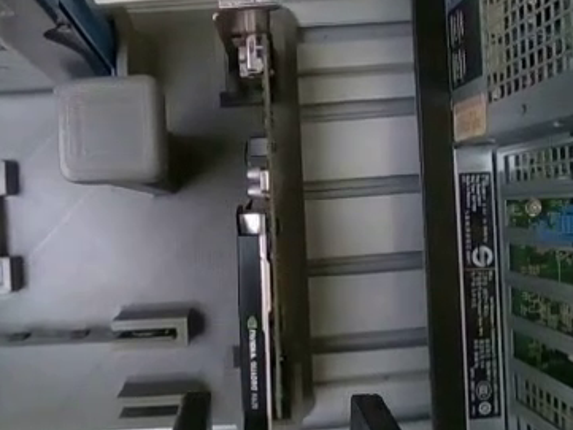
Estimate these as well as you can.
please estimate depth for the surface at [146, 145] around 6.7 inches
Which one's nearer, the surface at [326, 83] or the surface at [251, 175]? the surface at [251, 175]
how far away is the surface at [438, 21] from the camera in this shot around 11.9 inches
What is the distance between the camera and the surface at [230, 353]? around 12.2 inches
Need depth of the surface at [3, 400] from the camera. around 11.8 inches
I need the actual distance from the surface at [438, 21] to the surface at [230, 353], not the on-screen one. around 7.4 inches
does the surface at [365, 35] sit further than 30 inches away from the lens
Yes or no? no
need distance the surface at [251, 175] to the surface at [326, 83] around 3.9 inches
